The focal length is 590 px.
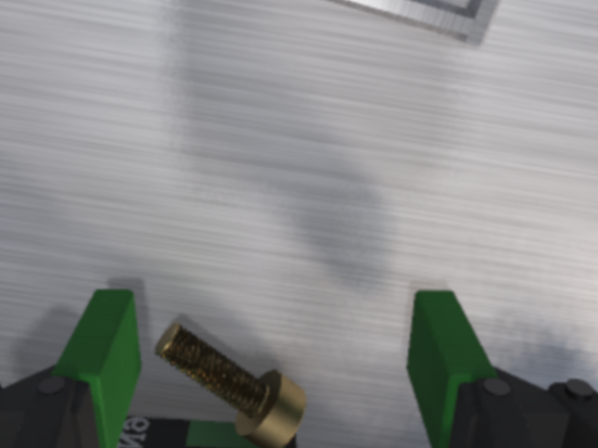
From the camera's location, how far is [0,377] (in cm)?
16.5

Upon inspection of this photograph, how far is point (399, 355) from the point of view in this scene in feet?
0.536

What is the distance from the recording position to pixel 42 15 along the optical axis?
0.123m

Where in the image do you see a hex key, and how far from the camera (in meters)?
(408, 2), 0.118 meters

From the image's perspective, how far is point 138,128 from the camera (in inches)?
5.28

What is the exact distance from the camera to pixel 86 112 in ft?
0.433

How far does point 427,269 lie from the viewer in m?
0.152

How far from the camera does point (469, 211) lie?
145 millimetres

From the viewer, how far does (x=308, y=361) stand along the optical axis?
0.538 ft

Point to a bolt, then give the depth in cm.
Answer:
(255, 399), 15.3 cm
